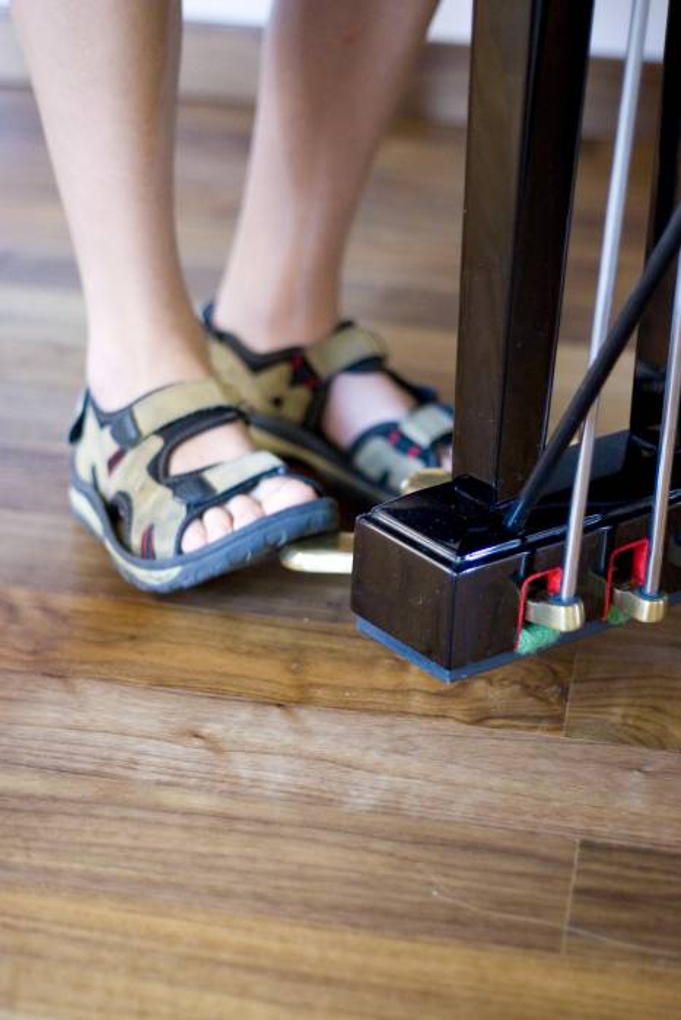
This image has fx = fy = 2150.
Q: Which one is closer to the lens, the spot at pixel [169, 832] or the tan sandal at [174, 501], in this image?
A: the spot at pixel [169, 832]
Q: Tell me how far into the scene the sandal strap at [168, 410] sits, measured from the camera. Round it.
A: 1.3 m
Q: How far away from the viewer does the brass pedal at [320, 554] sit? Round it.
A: 1.2 m
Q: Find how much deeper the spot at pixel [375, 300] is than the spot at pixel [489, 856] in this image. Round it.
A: 0.6 m
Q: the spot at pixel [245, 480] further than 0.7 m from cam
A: yes
